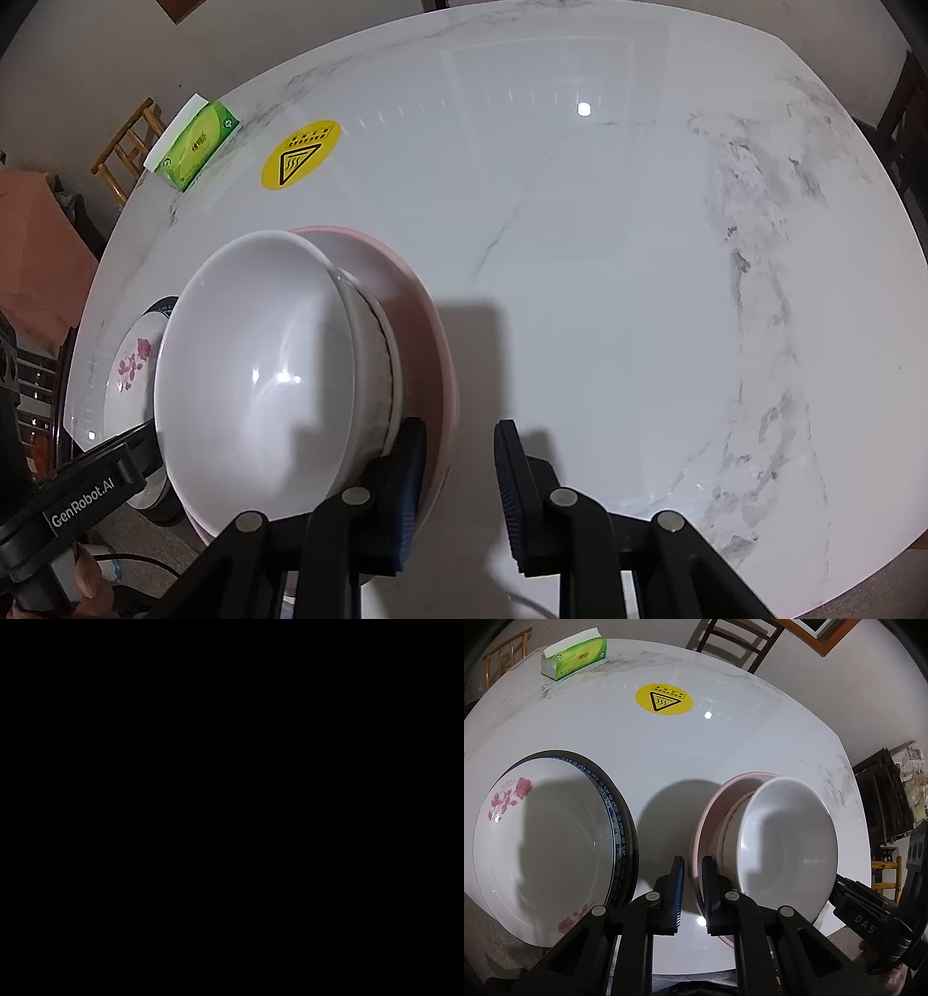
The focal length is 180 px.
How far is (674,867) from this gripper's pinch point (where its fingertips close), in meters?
0.028

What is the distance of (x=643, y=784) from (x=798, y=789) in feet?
0.516

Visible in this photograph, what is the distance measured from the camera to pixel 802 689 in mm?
837

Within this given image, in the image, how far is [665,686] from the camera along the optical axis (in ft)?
0.853

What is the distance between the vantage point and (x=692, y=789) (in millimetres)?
210

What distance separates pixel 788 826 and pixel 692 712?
22.4 centimetres

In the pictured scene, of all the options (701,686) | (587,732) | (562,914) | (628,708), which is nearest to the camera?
(562,914)

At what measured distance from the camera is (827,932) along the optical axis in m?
0.218

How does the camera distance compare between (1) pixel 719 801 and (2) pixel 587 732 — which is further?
(2) pixel 587 732

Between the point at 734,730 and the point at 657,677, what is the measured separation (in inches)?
7.37

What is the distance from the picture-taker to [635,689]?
23.6cm

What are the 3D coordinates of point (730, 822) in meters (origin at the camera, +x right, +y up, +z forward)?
(0.023, -0.004, 0.113)

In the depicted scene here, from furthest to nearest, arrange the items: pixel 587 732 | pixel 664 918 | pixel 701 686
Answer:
1. pixel 701 686
2. pixel 587 732
3. pixel 664 918

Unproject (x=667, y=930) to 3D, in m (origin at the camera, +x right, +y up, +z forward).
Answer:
(-0.011, -0.048, 0.063)

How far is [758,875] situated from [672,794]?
126mm

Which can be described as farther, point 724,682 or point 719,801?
point 724,682

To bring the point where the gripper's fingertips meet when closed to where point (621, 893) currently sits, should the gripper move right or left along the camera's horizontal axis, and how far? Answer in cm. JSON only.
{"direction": "left", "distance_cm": 5.7}

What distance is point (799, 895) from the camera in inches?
5.18

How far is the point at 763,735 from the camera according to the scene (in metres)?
0.297

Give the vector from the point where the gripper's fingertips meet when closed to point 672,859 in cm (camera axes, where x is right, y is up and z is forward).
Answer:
(-2.3, -0.9, 4.7)

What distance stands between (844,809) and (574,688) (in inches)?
25.74

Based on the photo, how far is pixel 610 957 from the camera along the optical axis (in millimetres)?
49

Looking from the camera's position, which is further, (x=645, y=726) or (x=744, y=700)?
(x=744, y=700)

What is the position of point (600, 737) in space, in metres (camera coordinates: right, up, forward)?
(-0.122, 0.101, 0.190)

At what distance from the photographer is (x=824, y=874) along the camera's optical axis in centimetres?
12.5

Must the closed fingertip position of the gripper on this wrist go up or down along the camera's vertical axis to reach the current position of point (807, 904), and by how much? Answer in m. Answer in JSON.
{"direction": "down", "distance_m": 0.042}

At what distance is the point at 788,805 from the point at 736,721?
8.37 inches
